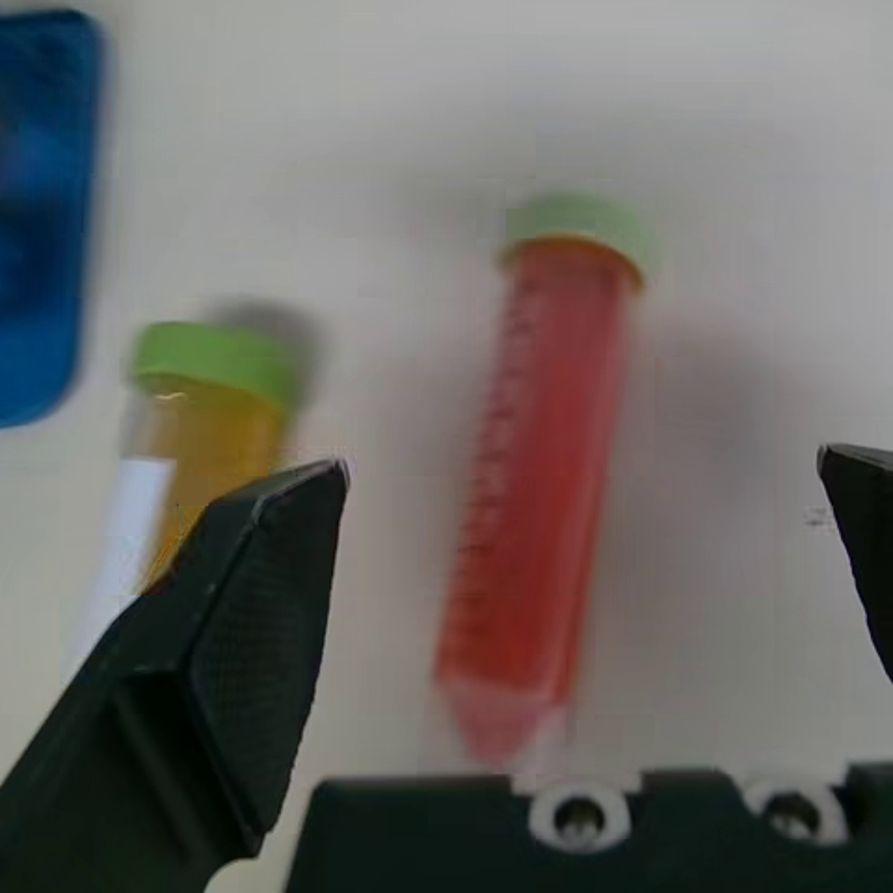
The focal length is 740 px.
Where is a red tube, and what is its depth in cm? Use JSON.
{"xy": [540, 492], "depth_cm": 14.6}
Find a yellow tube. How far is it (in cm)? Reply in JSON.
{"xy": [192, 438], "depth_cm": 16.1}
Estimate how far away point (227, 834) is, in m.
0.069
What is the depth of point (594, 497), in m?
0.151
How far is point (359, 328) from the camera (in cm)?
17.4
